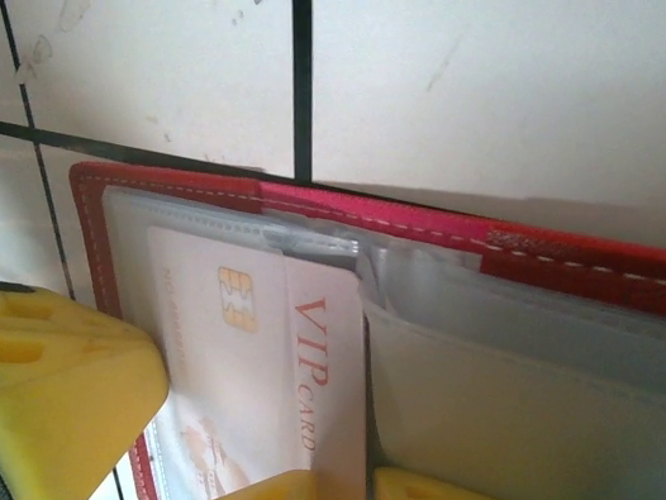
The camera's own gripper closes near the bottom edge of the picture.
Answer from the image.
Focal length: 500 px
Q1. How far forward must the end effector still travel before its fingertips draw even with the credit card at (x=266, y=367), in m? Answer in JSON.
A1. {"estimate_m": 0.011}

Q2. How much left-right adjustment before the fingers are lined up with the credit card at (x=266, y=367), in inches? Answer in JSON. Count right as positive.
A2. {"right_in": -0.6}

